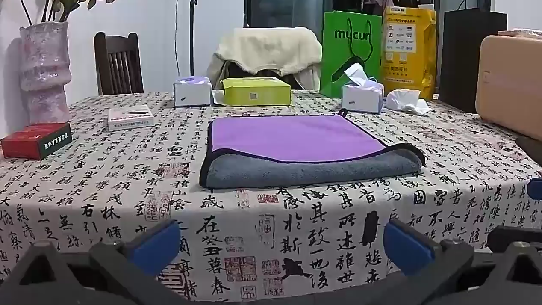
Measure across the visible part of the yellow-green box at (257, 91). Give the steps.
Actual span ≈ 17.3 cm
Endpoints: (224, 91), (290, 91)
Span in the image = 290 − 224 = 66 px
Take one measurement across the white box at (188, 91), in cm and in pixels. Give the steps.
Actual span ≈ 10.0 cm
Endpoints: (174, 92), (212, 90)
Span in the image = √((212 − 174)² + (92 − 90)²) = 38 px
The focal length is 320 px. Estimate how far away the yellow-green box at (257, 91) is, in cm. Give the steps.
Distance = focal length × actual span ÷ span in the image = 320 × 17.3 ÷ 66 = 83.9 cm
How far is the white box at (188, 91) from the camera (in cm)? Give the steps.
Distance = focal length × actual span ÷ span in the image = 320 × 10.0 ÷ 38 = 84.2 cm
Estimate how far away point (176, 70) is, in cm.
201.3
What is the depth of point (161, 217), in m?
0.313
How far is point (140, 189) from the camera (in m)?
0.354
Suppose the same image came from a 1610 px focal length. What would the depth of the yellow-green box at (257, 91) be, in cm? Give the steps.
Distance = focal length × actual span ÷ span in the image = 1610 × 17.3 ÷ 66 = 422.0 cm
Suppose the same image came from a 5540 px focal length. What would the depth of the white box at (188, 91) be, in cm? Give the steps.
Distance = focal length × actual span ÷ span in the image = 5540 × 10.0 ÷ 38 = 1457.9 cm
